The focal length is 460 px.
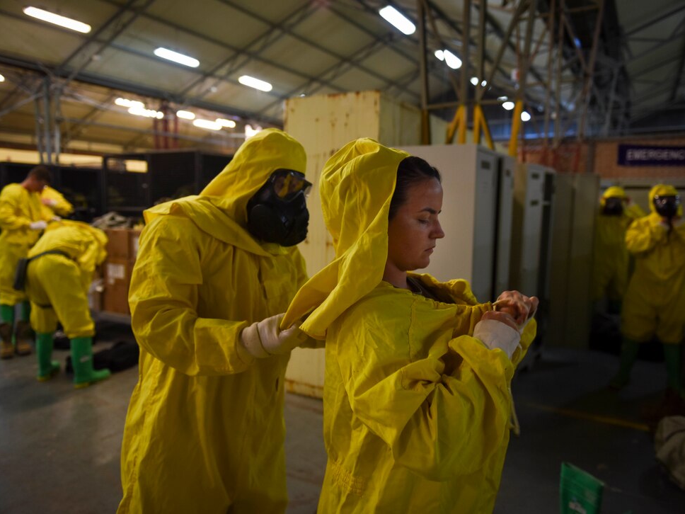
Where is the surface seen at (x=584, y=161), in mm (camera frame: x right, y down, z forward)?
(5210, -2068, 10049)

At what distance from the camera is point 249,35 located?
404 inches

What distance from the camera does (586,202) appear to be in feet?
16.4

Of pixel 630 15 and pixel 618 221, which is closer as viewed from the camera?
pixel 618 221

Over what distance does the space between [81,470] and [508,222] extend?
3.32 m

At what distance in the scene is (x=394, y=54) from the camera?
13225 millimetres

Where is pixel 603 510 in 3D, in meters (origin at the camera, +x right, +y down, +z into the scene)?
(1.36, 1.32, 2.42)

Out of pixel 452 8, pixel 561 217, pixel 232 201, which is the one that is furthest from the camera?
pixel 452 8

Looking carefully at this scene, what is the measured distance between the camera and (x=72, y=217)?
481 centimetres

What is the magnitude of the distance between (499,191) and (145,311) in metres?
2.73

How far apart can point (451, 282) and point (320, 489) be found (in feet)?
5.76

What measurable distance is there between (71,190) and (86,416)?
547 cm

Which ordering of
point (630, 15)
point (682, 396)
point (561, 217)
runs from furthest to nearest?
point (630, 15), point (561, 217), point (682, 396)

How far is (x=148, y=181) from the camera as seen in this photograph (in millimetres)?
5646

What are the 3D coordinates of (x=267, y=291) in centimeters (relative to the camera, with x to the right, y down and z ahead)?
(-26, 12, 160)

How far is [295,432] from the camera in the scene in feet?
10.2

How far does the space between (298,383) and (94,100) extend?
1079 centimetres

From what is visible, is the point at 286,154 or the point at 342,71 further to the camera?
the point at 342,71

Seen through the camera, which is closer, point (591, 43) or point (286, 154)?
point (286, 154)

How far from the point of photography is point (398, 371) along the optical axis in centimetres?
83

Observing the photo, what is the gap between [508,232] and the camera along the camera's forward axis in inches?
143

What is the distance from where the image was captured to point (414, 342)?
0.91 metres

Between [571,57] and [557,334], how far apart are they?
20.4 feet
